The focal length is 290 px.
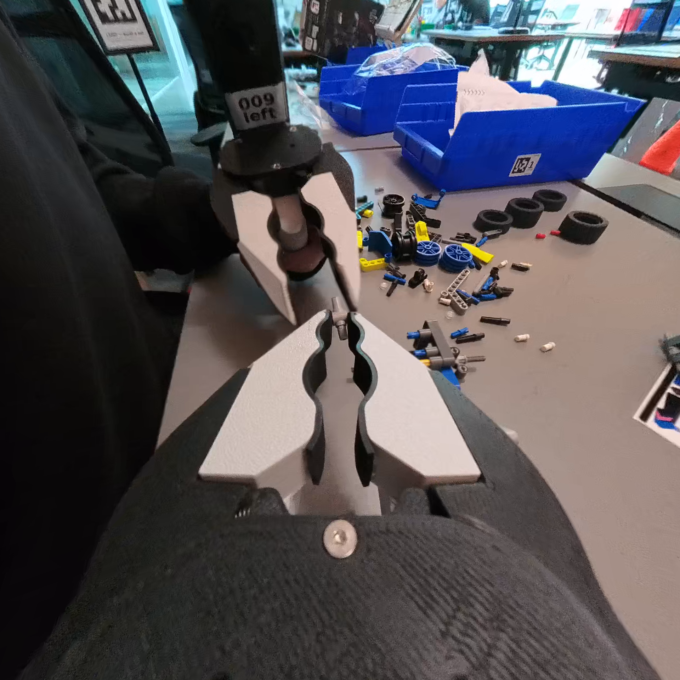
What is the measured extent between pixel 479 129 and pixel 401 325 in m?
0.32

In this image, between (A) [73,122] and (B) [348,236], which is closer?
(B) [348,236]

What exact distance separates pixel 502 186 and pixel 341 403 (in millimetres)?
474

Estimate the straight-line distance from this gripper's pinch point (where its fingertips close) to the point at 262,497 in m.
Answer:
0.11

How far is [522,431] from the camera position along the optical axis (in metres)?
0.19

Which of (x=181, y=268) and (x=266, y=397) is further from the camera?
(x=181, y=268)

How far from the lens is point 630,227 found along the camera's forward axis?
37.3 centimetres

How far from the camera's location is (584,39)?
3.50 m

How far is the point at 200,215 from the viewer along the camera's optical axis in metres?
0.28

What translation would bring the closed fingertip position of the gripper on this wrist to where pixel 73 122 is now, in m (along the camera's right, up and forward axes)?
(-0.234, 0.176, 0.098)

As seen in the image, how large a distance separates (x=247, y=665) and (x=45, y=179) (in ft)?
0.75

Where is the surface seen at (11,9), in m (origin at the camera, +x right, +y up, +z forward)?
(-0.787, 0.793, 0.684)

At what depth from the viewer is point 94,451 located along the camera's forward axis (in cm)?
14.3

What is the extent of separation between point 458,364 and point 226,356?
0.18m

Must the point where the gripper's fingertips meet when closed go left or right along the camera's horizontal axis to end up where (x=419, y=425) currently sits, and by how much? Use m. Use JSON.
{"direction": "right", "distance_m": 0.021}

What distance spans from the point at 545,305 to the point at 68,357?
360 millimetres

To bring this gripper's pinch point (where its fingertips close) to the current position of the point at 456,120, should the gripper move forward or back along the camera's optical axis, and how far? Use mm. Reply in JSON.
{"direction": "forward", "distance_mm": 313}

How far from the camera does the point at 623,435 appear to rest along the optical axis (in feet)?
0.62

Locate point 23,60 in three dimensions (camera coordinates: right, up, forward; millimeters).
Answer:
(-188, 166, 169)

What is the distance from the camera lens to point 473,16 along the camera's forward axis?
10.259 feet

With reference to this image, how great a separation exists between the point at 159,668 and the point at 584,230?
18.23 inches

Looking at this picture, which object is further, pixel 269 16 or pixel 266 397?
pixel 269 16

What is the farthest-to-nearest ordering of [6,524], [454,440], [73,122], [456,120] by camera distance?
[456,120], [73,122], [6,524], [454,440]

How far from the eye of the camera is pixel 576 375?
0.22 meters

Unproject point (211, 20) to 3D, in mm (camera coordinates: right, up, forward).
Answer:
(-64, 159, 142)

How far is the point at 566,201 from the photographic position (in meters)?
0.42

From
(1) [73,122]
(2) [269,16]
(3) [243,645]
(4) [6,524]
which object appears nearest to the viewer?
(3) [243,645]
